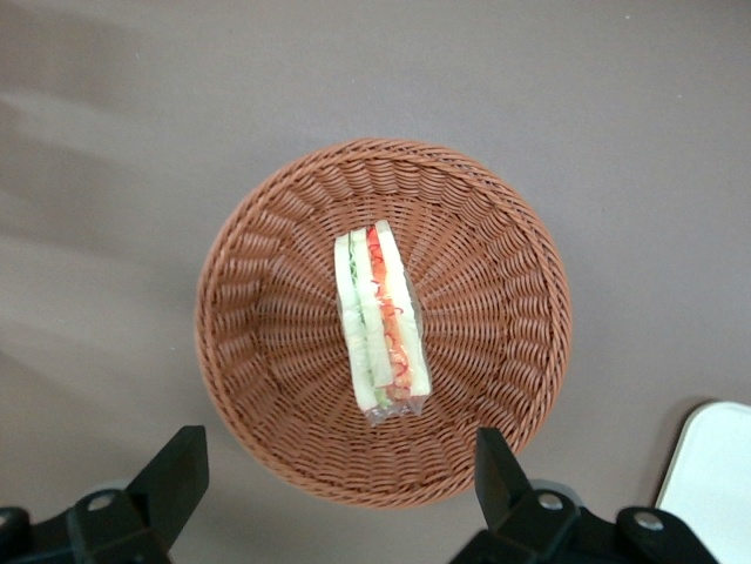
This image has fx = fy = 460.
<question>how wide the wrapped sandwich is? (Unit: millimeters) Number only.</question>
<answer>52</answer>
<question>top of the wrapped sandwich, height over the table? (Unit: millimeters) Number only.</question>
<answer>128</answer>
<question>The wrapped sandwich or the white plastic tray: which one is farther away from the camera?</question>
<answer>white plastic tray</answer>
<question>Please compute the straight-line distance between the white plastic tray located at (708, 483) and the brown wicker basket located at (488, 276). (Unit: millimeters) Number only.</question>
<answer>287</answer>
